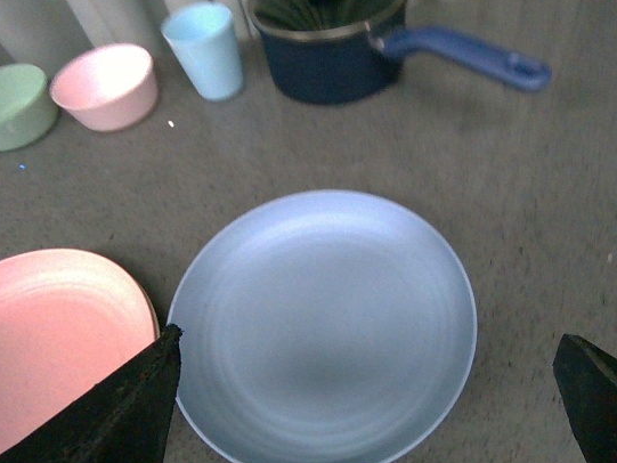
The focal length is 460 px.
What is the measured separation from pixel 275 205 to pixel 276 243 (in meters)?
0.032

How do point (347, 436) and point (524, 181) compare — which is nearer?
point (347, 436)

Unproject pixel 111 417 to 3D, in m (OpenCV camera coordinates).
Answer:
(-0.032, 0.030, 0.073)

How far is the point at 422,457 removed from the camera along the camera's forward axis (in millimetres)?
277

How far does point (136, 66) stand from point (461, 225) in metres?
0.438

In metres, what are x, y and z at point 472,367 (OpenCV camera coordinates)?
(0.113, 0.094, 0.305)

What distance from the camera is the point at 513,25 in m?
0.541

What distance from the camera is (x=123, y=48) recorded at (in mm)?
569

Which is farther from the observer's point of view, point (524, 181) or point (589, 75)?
point (589, 75)

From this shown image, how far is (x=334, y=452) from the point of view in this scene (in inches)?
10.92

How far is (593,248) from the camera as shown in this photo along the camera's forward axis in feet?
1.130

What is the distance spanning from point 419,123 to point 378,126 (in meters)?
0.042

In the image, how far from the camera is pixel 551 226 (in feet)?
1.193

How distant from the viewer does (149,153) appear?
0.503 meters

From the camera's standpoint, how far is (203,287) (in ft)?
1.158

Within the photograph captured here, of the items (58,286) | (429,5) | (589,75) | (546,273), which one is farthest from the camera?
(429,5)

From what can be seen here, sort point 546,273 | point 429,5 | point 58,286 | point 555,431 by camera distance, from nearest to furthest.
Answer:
1. point 555,431
2. point 546,273
3. point 58,286
4. point 429,5

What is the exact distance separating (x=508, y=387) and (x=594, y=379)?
0.237 m

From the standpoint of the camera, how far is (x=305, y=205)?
386mm

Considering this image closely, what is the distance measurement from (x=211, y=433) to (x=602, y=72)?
0.506 m

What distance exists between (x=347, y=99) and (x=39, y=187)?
0.346m

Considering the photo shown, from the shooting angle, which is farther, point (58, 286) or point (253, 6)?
point (253, 6)

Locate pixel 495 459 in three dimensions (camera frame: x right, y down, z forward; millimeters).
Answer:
(115, 140, 269)
